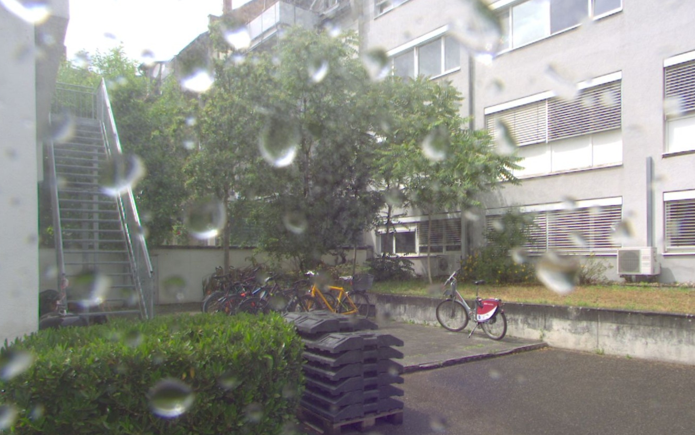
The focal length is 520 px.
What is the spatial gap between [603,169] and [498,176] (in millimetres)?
2915

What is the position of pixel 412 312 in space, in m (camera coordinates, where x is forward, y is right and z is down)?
(10.89, 1.39, 1.96)

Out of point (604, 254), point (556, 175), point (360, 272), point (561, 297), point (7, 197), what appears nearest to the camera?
point (7, 197)

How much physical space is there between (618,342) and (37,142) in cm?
768

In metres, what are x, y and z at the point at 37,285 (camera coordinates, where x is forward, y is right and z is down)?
(4.64, -2.71, 0.58)

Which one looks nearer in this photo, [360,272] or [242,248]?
[242,248]

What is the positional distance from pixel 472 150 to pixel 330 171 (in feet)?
14.3

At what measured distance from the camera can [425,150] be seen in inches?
480

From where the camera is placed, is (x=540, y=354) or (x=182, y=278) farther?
(x=182, y=278)

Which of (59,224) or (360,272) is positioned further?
(360,272)

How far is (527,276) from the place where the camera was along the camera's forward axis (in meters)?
13.2

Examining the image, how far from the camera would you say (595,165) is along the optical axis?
13556mm

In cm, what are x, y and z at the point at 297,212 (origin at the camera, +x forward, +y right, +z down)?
(1432, -135, -11)

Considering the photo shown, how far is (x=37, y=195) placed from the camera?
4704 millimetres

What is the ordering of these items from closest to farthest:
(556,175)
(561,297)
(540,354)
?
(540,354)
(561,297)
(556,175)

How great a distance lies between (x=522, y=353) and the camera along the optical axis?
7.89 m

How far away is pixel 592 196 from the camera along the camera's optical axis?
1341cm

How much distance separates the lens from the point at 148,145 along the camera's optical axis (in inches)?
632

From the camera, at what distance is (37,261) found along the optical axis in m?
4.66

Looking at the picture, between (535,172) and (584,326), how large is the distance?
7.92 m

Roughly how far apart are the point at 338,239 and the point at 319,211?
0.88 metres

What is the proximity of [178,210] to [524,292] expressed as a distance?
1041cm

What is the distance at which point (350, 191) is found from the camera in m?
16.5
